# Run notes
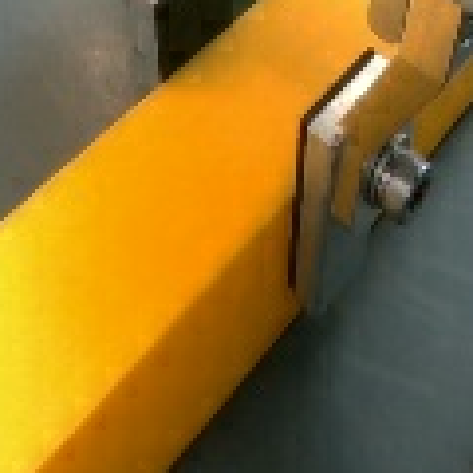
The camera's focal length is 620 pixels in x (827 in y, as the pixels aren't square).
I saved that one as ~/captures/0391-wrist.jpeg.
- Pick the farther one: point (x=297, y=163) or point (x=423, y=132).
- point (x=423, y=132)
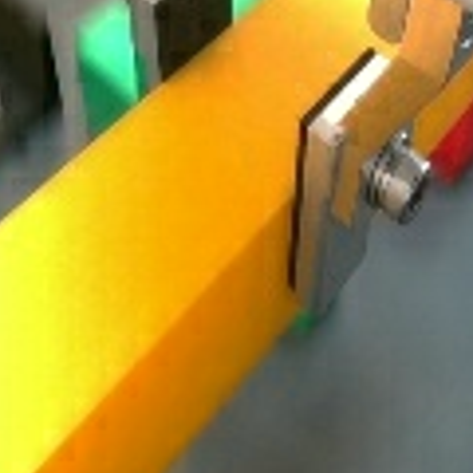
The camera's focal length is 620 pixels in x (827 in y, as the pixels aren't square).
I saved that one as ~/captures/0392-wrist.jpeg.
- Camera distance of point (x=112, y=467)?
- 0.114m
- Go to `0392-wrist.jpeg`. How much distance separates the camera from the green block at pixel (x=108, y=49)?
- 0.328m
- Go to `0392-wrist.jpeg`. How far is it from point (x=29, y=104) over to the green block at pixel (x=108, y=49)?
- 0.065m
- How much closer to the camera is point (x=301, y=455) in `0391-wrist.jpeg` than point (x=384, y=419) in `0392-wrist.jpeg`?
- 0.137m
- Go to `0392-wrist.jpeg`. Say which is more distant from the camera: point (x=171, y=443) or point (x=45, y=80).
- point (x=45, y=80)
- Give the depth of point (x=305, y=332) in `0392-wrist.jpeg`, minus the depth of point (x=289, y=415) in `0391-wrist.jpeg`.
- 0.155m
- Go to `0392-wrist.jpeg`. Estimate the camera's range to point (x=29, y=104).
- 0.361m
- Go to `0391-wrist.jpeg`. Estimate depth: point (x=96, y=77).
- 0.198m
